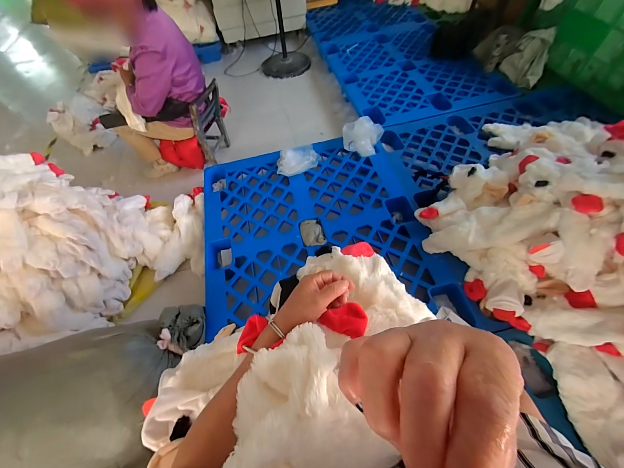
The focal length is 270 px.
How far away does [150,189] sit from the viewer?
1771 mm

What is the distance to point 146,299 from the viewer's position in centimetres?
123.6

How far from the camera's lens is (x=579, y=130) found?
57.91 inches

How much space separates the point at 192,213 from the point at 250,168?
393 millimetres

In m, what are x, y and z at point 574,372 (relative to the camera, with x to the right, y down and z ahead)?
(0.737, 0.389, 0.751)

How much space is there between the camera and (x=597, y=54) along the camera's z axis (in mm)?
1843

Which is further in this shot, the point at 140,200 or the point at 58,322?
the point at 140,200

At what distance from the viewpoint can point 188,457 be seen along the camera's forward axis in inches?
13.36

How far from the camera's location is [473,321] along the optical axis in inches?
38.06

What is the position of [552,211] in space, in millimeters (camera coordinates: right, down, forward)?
(817, -77, 908)

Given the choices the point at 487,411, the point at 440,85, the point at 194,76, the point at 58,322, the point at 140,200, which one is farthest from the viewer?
the point at 440,85

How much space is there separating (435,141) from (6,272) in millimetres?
2065

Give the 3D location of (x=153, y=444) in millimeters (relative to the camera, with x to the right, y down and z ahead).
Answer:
(-248, 329, 420)

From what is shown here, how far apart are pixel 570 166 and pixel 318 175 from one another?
104.5 cm

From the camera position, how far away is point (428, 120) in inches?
66.39

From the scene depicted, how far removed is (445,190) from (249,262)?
3.315ft

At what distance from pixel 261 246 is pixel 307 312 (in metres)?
0.87

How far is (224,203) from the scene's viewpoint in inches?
54.58

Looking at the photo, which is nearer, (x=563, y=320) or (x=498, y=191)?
(x=563, y=320)

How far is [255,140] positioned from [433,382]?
2.18m

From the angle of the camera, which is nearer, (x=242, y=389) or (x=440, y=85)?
(x=242, y=389)

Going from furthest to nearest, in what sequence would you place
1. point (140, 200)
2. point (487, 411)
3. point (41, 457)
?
1. point (140, 200)
2. point (41, 457)
3. point (487, 411)

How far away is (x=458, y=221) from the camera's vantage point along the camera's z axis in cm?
107.2
